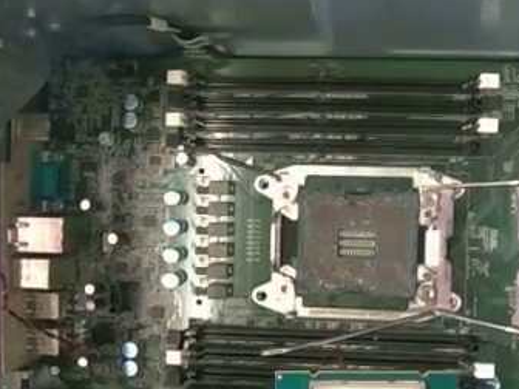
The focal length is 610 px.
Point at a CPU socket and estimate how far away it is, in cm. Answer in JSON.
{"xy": [360, 233], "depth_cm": 30.4}
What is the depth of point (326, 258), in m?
0.306
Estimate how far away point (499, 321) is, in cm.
30.4
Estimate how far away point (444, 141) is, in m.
0.302
